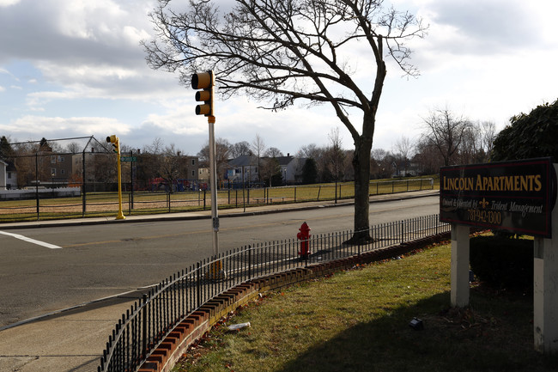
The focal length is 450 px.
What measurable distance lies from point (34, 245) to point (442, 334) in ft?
44.3

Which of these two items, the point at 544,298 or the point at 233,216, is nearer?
the point at 544,298

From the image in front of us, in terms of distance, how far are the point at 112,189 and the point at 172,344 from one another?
60767 millimetres

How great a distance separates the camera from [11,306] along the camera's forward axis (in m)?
7.84

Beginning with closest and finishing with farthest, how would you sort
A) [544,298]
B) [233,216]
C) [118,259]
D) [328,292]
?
[544,298]
[328,292]
[118,259]
[233,216]

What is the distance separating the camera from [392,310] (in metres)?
6.98

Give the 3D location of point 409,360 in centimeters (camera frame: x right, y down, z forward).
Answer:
(155, 207, 530)

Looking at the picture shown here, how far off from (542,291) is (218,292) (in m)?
4.78

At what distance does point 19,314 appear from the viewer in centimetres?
743

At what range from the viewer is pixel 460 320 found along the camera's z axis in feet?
21.0

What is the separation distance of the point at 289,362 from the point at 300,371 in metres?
0.29

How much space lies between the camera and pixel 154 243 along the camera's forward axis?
15062 millimetres

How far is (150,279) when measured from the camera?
9.80 metres

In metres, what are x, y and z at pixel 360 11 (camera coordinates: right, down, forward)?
(2.54, -5.46, 14.00)

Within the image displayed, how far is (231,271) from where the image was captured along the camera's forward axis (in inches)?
391

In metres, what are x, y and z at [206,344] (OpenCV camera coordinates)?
(-0.96, 2.09, 5.89)

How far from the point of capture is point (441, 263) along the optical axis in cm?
1047

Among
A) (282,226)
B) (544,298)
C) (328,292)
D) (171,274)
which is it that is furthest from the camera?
(282,226)

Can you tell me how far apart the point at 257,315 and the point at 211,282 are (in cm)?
178

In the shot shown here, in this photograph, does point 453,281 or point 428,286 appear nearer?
point 453,281

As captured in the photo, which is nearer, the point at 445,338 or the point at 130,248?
the point at 445,338

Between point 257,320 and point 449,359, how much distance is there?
2.74 meters

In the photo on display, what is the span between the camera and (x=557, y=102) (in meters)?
8.23
